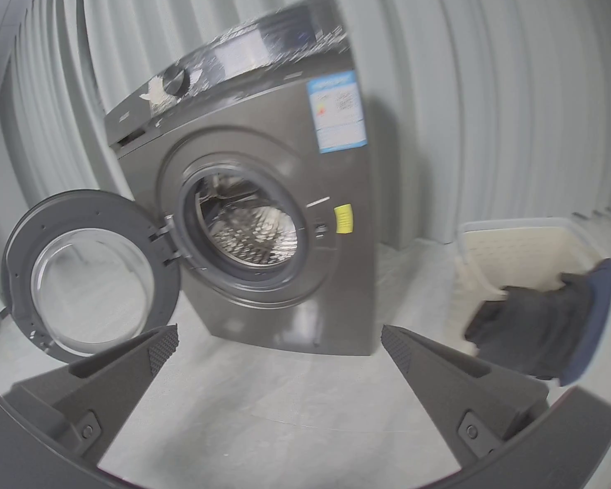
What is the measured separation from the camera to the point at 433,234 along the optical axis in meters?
0.979

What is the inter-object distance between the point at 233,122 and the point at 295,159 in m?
0.123

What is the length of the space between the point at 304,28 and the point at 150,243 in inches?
21.05

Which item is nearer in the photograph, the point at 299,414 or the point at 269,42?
the point at 269,42

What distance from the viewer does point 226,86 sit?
273 millimetres

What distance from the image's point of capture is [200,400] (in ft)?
1.830

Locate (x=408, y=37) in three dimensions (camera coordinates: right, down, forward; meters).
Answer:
(0.429, -0.760, 0.568)

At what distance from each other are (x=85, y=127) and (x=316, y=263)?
156.7 centimetres

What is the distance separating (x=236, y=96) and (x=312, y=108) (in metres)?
0.126

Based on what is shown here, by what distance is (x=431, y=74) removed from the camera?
608 mm

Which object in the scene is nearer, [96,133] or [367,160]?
[367,160]

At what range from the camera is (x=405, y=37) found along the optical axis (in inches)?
22.60

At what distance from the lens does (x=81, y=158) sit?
0.842 metres

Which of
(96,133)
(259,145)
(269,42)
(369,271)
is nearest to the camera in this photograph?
(269,42)

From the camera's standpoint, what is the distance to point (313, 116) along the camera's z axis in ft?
0.951

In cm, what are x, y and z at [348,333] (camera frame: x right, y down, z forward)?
(11.7, 23.4, 55.8)

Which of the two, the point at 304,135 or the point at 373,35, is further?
the point at 373,35

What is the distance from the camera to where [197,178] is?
1.280 ft

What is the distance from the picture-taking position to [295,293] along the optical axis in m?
0.511

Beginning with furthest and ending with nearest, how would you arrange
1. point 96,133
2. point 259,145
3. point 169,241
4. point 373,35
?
point 96,133, point 373,35, point 169,241, point 259,145

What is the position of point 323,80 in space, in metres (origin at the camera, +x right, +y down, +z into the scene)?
(0.032, -0.231, 0.256)

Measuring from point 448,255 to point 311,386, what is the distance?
0.791 m

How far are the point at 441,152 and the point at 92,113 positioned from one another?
1833 mm
